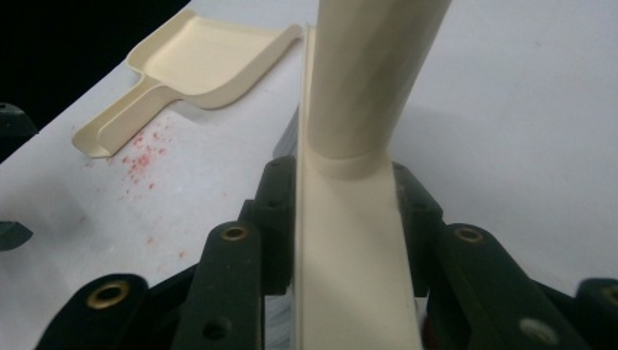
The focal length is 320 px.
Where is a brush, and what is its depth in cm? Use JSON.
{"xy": [350, 212], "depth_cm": 8.5}
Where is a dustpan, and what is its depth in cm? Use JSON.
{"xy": [197, 66], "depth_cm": 29.8}
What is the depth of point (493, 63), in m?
0.182
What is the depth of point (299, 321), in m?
0.067
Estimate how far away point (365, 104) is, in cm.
7.4
